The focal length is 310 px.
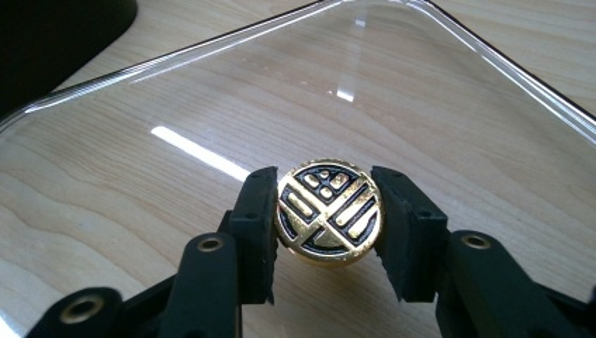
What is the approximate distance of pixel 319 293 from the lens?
4.64 inches

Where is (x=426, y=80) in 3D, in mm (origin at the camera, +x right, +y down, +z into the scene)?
(71, -48, 167)

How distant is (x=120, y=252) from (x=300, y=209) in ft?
0.307

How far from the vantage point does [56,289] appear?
0.415ft

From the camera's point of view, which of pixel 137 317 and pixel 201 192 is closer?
pixel 137 317

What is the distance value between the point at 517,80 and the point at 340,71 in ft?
0.309

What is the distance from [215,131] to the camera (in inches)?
6.32

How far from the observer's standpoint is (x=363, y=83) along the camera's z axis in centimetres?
16.9

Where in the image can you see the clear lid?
[210, 106]

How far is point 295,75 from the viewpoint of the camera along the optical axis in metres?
0.177

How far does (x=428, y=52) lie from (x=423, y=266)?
0.481 ft

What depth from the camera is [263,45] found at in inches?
7.55

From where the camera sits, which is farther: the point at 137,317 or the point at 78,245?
the point at 78,245

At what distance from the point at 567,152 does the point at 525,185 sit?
2.9cm

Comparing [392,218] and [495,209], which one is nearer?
[392,218]

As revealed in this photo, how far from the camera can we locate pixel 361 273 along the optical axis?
120 mm

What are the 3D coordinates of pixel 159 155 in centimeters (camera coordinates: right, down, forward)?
(-7.1, -0.7, 15.6)

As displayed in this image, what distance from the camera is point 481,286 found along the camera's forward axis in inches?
2.10
